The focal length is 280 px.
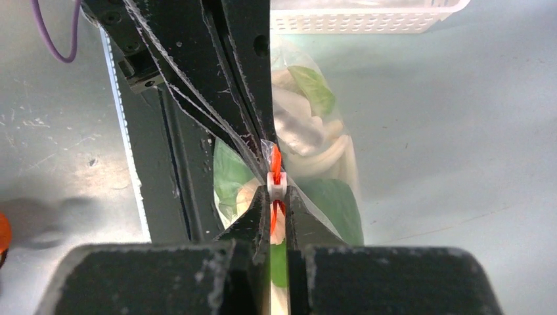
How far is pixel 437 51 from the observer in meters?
0.357

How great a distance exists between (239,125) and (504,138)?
37.8 centimetres

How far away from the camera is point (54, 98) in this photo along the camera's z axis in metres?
0.415

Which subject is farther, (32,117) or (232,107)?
(32,117)

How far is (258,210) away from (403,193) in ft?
1.046

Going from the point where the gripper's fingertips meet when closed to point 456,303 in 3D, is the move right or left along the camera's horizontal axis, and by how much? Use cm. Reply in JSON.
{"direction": "right", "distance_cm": 2.0}

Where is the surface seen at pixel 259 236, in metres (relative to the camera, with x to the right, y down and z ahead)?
(-0.006, 0.023, 0.084)

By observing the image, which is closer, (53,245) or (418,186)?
(418,186)

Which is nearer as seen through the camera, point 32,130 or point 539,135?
point 539,135

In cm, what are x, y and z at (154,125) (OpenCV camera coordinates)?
(-17.9, -4.7, 40.1)

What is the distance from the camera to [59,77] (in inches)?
16.22

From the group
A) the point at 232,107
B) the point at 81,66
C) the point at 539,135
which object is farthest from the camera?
the point at 81,66

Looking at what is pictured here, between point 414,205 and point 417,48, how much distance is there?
0.205m

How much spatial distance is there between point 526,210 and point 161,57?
450mm

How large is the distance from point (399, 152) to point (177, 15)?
339mm

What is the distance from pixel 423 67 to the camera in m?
0.360

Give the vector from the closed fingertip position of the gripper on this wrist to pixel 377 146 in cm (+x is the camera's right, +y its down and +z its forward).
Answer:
(12.8, -3.3, 22.4)

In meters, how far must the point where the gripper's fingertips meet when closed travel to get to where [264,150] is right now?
0.024

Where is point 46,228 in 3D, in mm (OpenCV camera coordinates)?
(-361, 108, 431)

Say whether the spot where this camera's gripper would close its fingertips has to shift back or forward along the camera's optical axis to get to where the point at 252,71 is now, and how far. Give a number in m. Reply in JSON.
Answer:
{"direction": "back", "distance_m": 0.031}

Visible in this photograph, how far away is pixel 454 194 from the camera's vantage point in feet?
1.203

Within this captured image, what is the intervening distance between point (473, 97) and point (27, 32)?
632 mm

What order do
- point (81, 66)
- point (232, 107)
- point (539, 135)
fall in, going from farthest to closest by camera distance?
point (81, 66), point (539, 135), point (232, 107)

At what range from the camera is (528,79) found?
34.8cm

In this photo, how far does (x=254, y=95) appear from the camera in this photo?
125mm

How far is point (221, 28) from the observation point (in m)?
0.104

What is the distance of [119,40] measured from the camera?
0.110 metres
